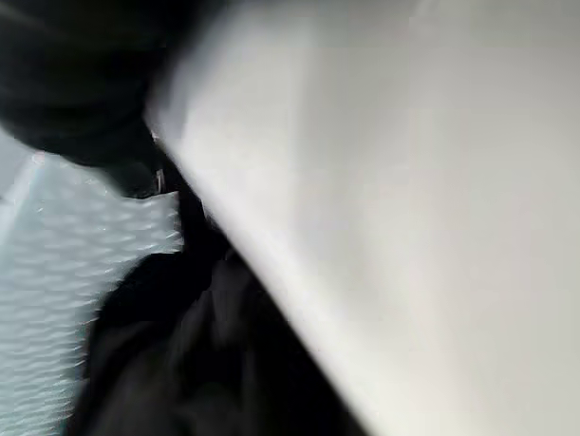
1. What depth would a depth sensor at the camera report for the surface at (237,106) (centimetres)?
7.9 centimetres
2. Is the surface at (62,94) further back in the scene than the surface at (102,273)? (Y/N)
N
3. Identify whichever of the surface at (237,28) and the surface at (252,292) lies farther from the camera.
the surface at (252,292)
